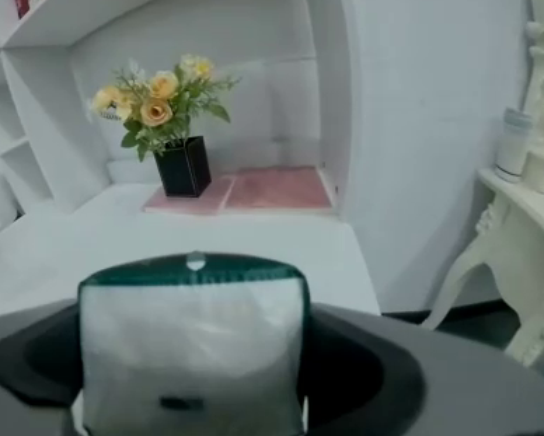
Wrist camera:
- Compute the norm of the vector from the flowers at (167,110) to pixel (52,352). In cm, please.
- 28.9 centimetres
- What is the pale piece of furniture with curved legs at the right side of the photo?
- An ornate table.
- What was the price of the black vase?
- The photo cannot show that.
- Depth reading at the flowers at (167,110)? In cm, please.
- 24.0 centimetres
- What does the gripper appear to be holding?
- A clear package with a green top edge.
